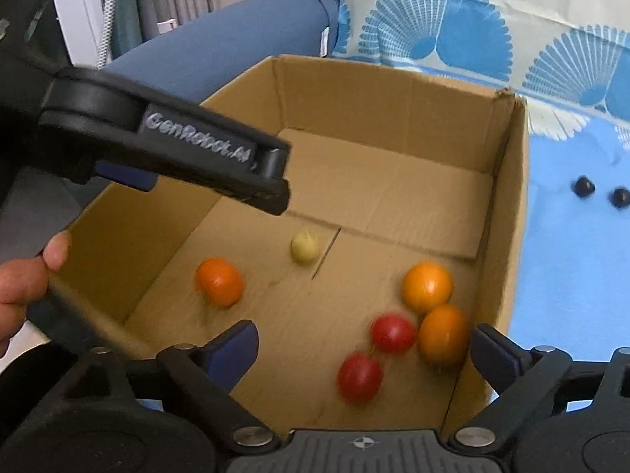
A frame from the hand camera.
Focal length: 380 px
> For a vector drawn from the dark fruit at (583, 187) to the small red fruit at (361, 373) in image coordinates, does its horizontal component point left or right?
Left.
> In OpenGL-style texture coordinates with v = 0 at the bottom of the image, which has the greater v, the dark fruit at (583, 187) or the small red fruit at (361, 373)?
The dark fruit.
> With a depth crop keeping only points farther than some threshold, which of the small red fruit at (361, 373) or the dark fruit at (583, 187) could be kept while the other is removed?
The dark fruit.
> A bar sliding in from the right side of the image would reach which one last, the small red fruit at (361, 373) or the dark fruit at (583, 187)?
The small red fruit.
